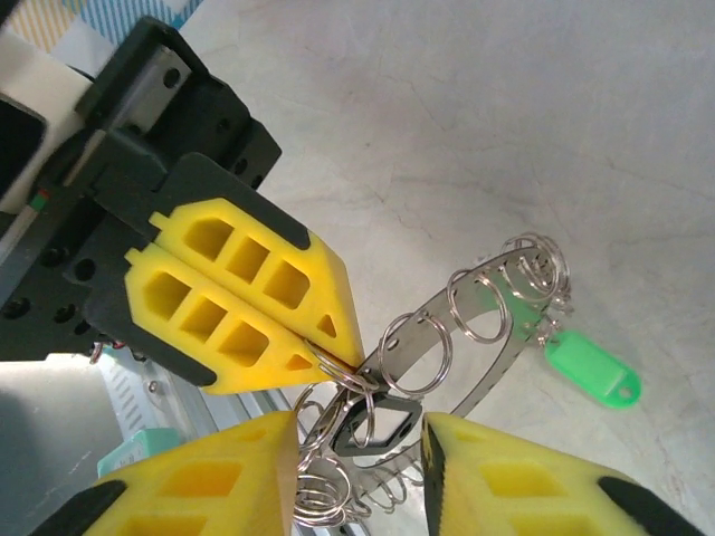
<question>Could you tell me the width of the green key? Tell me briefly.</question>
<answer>The physical width of the green key comes out to 2.1 cm.</answer>
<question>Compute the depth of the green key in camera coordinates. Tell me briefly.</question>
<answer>The estimated depth of the green key from the camera is 20.7 cm.</answer>
